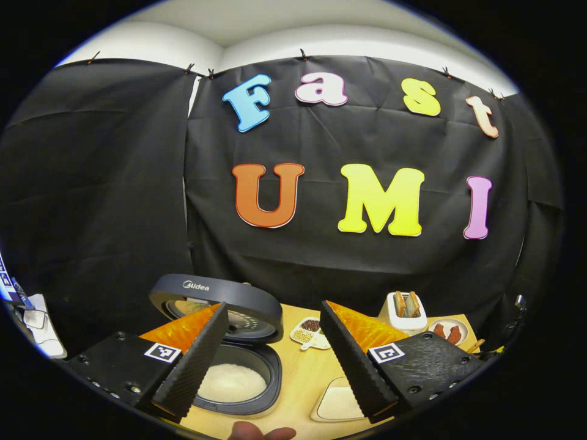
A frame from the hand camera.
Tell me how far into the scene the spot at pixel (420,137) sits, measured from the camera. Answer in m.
around 0.598m
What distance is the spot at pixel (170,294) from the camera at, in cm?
around 20.0cm
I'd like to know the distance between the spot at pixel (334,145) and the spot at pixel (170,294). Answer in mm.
around 730mm
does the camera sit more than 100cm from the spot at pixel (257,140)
nope
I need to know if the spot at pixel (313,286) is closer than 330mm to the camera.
nope
